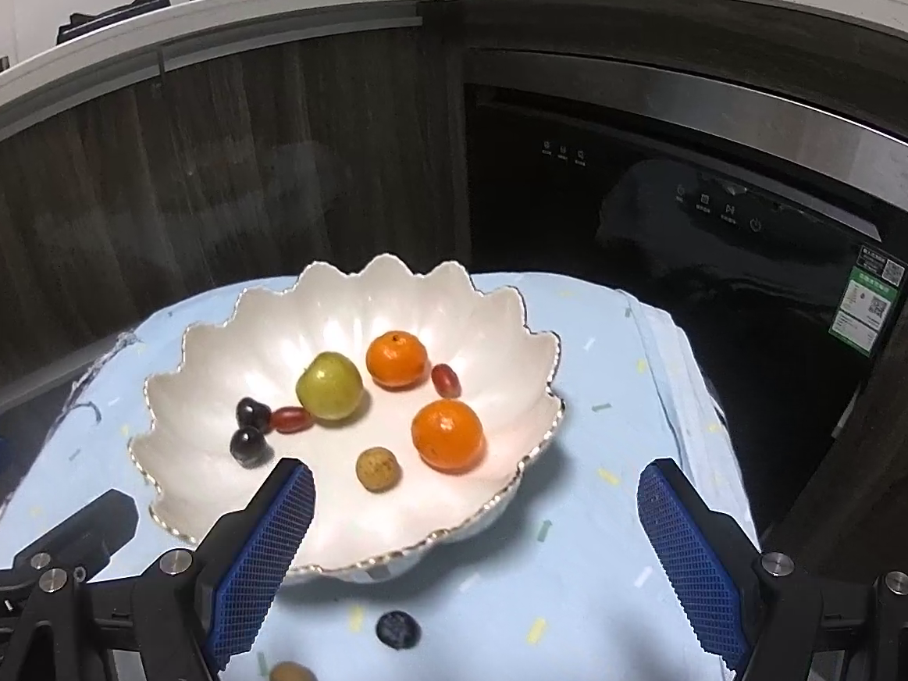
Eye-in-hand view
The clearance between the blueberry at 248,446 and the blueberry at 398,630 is 14.2 cm.
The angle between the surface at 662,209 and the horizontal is 89 degrees.
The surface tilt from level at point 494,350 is 52 degrees.
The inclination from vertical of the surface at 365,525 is 83 degrees.
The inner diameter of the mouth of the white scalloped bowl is 27.3 cm.
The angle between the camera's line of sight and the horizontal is 38 degrees.
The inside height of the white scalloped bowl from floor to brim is 6.1 cm.
